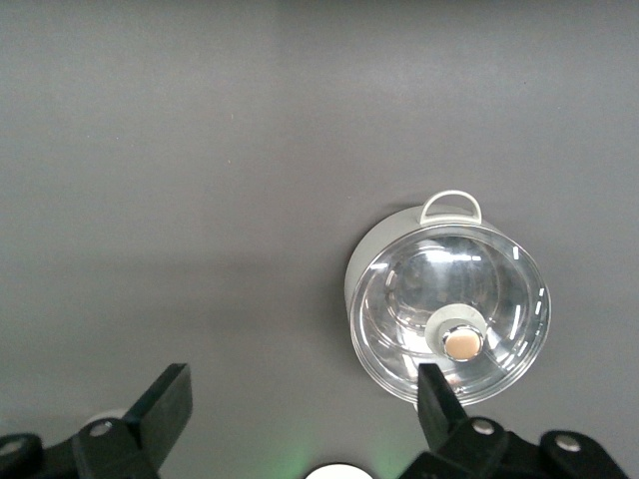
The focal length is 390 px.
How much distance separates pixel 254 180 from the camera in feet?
1.846

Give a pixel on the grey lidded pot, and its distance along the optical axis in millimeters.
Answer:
(449, 309), 429 millimeters

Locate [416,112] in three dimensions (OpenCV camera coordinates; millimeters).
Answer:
(131, -178, 532)

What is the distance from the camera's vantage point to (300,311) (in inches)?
24.06

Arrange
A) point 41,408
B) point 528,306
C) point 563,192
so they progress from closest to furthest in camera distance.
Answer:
1. point 528,306
2. point 563,192
3. point 41,408

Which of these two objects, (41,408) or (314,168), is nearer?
(314,168)

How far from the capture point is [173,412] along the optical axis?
0.136 metres

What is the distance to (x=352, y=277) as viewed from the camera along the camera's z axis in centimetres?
50.5

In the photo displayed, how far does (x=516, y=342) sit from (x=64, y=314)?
681 millimetres

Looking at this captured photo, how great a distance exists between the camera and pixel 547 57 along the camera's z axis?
509 mm

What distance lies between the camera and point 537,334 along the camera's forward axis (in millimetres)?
473

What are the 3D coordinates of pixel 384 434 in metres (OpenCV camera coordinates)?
(0.108, 0.334, 0.662)

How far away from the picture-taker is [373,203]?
0.565 meters

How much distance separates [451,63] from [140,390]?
707 mm

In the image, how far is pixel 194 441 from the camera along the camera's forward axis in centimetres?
67.7

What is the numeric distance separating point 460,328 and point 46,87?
0.633m

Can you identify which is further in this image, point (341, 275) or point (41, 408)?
point (41, 408)

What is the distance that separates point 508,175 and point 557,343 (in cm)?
28.7
